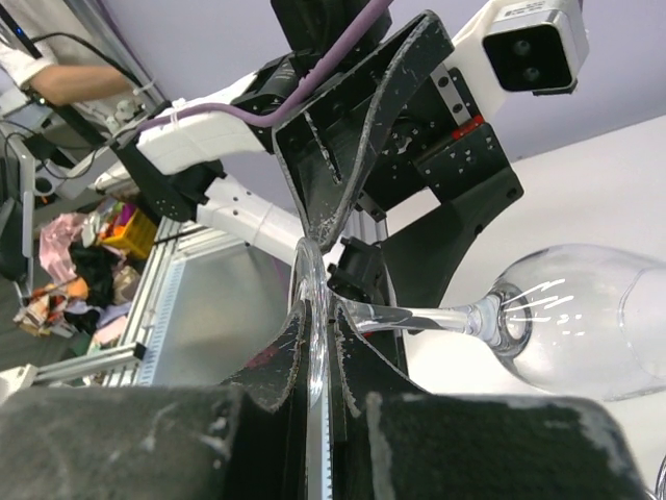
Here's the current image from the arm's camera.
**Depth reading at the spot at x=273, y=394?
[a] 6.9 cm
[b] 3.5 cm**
a

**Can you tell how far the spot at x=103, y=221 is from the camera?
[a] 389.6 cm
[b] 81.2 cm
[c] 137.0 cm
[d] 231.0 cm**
d

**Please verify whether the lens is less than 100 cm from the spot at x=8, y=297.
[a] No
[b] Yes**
a

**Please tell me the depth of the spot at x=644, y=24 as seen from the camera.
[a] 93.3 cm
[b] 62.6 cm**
b

